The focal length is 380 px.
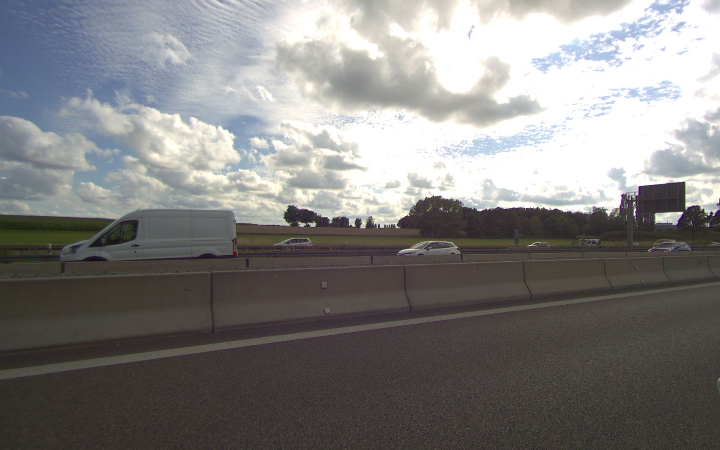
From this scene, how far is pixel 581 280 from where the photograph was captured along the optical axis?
10.0 metres

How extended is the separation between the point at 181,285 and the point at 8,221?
9846cm

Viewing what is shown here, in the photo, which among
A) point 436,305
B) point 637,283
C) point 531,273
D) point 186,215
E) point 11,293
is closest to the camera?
point 11,293

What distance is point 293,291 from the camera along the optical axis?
623 cm

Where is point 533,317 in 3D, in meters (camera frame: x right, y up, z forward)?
(3.06, -1.56, 6.62)

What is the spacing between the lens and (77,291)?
4872 millimetres

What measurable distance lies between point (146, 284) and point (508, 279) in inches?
287

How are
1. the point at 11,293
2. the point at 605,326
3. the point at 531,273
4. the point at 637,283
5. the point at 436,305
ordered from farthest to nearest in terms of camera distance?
the point at 637,283 > the point at 531,273 > the point at 436,305 > the point at 605,326 > the point at 11,293

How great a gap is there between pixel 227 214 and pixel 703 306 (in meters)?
13.8

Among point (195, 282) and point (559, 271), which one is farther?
point (559, 271)

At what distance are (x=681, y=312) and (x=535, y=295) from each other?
2.62 metres

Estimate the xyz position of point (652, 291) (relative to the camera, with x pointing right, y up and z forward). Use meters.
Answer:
(7.66, -1.67, 9.82)

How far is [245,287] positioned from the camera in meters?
5.87

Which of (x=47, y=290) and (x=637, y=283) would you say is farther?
(x=637, y=283)

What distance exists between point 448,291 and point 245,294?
4.06m

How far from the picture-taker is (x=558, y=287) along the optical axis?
9.50 m

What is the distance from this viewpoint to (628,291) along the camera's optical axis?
967 centimetres

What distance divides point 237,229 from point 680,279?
15346 millimetres

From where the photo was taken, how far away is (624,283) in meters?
11.1

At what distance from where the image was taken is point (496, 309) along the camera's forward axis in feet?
23.3

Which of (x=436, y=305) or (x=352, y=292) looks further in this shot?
(x=436, y=305)

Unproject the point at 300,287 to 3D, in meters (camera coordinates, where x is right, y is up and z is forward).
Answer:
(-0.99, -0.99, 6.29)

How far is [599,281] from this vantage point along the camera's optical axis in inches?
411
